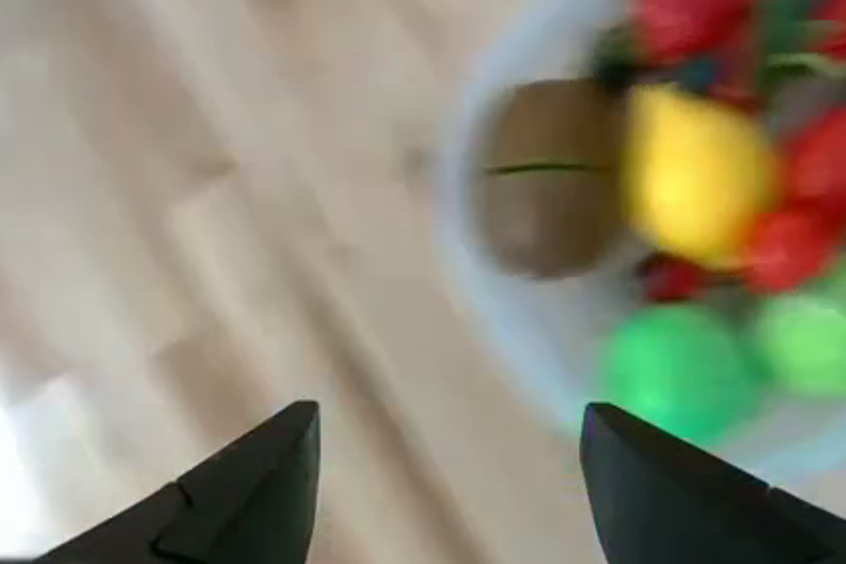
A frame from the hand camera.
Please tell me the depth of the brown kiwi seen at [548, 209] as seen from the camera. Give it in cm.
About 20.1 centimeters

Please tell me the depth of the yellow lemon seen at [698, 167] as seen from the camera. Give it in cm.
About 19.1 centimeters

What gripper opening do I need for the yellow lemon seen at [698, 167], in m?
About 0.045 meters

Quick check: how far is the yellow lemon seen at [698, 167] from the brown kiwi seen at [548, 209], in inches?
About 1.8 inches

